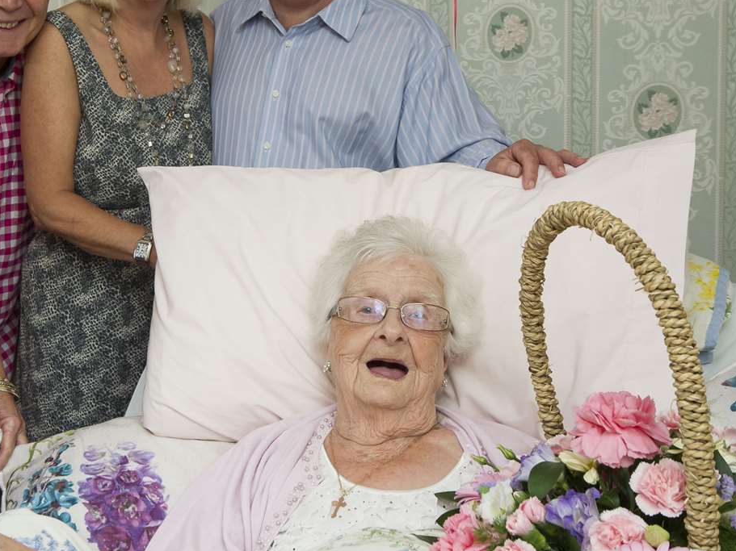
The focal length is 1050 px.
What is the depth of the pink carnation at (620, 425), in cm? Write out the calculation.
Opposite edges: (570, 431), (669, 431)
True size ≈ 11.1 cm
Size in pixels = 669 − 570 = 99 px
Distance = focal length × true size ÷ size in pixels = 1050 × 11.1 ÷ 99 = 117.7 cm
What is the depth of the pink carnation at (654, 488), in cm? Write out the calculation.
Opposite edges: (665, 458), (665, 517)
True size ≈ 6.3 cm
Size in pixels = 517 − 458 = 59 px
Distance = focal length × true size ÷ size in pixels = 1050 × 6.3 ÷ 59 = 112.1 cm
